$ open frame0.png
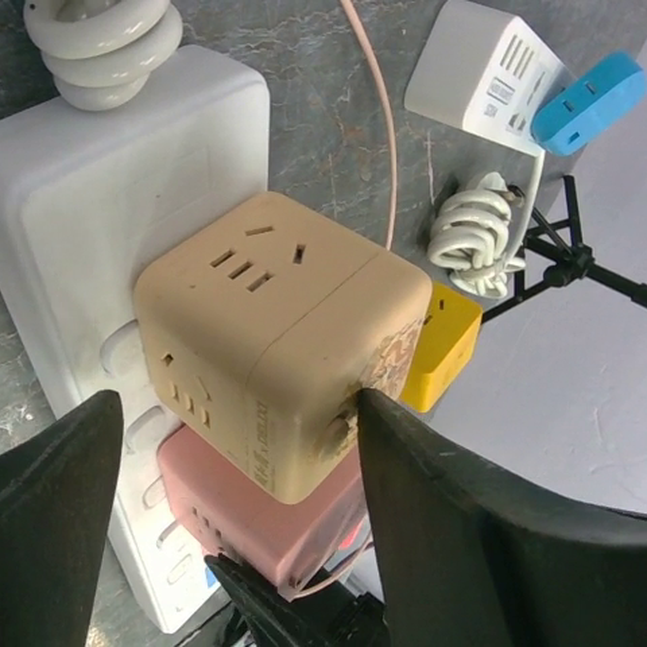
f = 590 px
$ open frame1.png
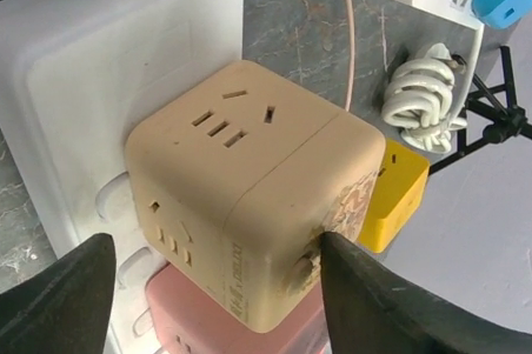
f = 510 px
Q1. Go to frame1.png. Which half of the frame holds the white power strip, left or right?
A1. Left.

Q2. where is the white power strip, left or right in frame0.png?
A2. Left.

